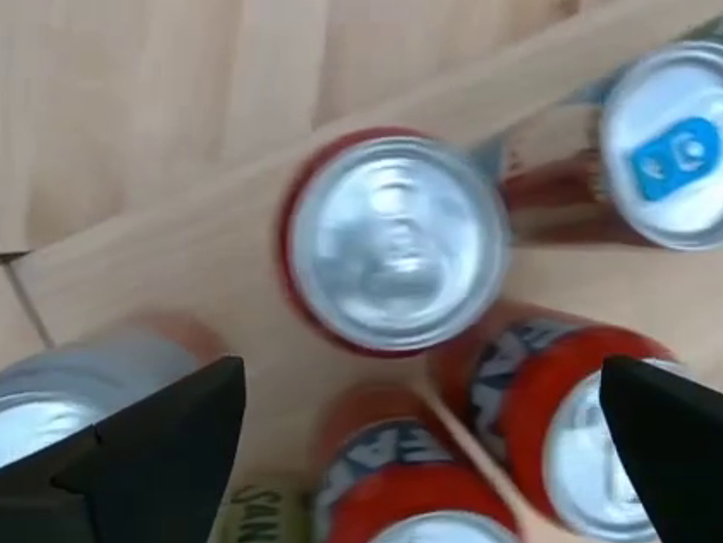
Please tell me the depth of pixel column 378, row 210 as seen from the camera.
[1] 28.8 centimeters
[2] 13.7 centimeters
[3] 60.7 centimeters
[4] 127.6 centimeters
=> 2
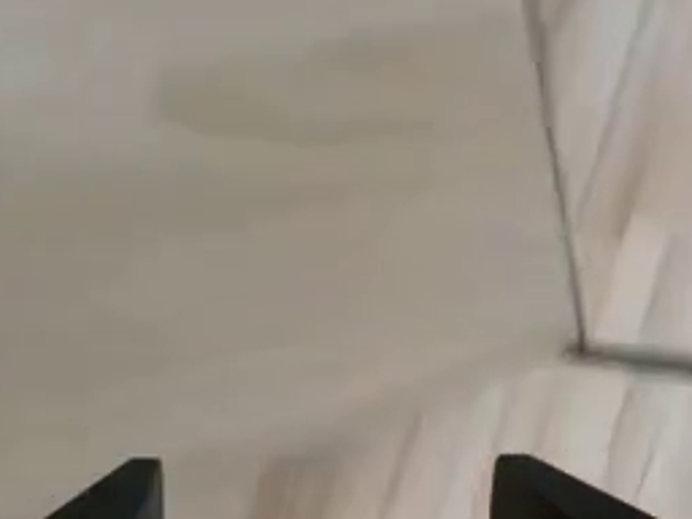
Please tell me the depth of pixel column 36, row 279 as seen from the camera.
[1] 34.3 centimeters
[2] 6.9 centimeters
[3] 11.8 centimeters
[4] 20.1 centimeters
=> 4
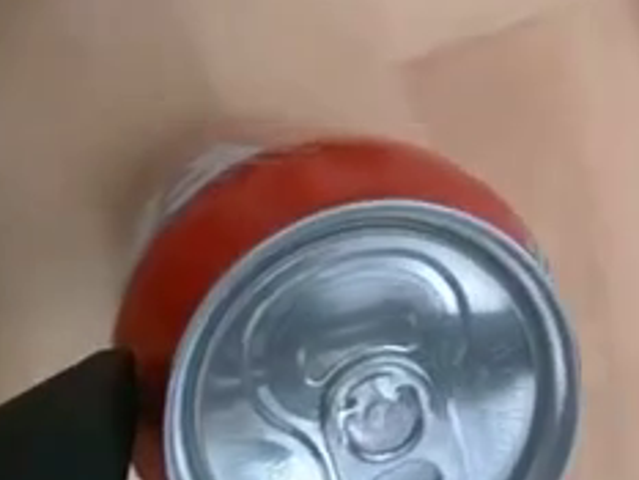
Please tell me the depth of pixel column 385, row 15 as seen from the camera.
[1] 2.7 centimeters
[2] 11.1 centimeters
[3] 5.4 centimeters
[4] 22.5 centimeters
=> 4
